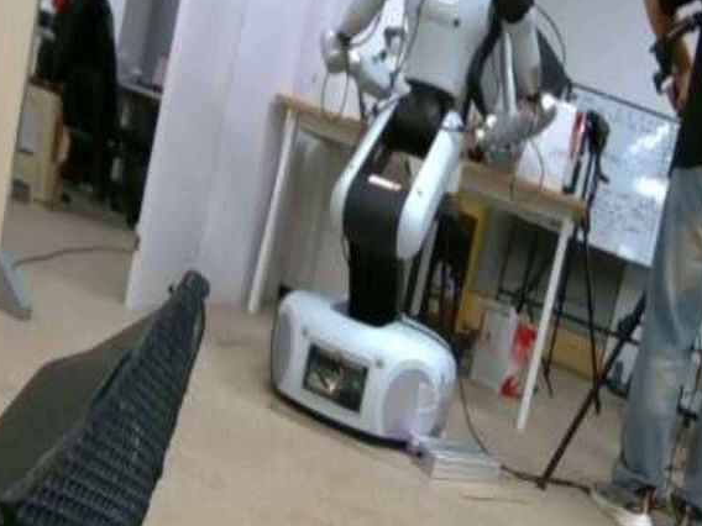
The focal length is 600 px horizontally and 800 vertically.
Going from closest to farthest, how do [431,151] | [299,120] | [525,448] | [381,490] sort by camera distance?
[381,490] → [431,151] → [525,448] → [299,120]

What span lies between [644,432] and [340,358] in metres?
0.783

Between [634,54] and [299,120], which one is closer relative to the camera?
[299,120]

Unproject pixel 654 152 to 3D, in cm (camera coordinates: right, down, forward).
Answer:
(187.0, -51.7, 356.1)

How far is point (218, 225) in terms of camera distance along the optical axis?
221.6cm

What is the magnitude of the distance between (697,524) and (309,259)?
174.3cm

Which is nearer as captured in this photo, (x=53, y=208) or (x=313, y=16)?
(x=313, y=16)

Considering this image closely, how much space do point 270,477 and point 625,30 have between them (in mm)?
3767

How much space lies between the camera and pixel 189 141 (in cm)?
201.8

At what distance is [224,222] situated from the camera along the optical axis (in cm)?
224.2

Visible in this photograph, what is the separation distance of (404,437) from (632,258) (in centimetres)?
256.1

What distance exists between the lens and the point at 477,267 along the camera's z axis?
3556 mm

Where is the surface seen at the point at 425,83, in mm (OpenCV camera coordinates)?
(217, -385, 1742)

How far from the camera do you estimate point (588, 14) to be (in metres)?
4.118

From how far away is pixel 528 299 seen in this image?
3.391 meters

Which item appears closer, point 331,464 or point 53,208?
point 331,464

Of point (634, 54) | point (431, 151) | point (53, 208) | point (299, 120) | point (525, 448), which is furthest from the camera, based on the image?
point (634, 54)

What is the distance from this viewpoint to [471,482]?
145.9 centimetres

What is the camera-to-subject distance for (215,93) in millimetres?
2106

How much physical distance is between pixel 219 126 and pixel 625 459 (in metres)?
1.517

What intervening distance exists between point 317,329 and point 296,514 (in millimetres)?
478

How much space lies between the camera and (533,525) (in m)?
1.325

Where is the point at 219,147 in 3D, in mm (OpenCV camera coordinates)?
(-443, -293, 2149)
